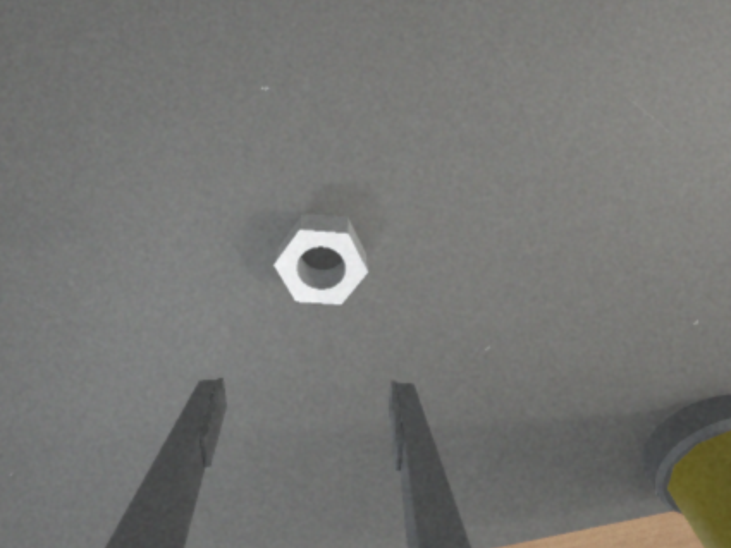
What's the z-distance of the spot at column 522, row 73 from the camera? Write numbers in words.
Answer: Twenty-three centimetres
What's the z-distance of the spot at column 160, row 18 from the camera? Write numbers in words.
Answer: Twenty-one centimetres
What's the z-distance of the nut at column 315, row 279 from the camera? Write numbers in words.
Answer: Twenty-six centimetres
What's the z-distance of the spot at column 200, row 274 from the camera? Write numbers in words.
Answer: Twenty-seven centimetres
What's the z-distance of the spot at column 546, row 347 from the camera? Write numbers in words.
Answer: Thirty centimetres
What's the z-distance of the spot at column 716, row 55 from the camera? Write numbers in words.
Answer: Twenty-three centimetres
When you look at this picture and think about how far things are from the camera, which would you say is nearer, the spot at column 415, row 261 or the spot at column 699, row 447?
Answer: The spot at column 415, row 261
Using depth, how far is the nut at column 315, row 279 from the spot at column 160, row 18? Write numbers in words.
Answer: Fourteen centimetres
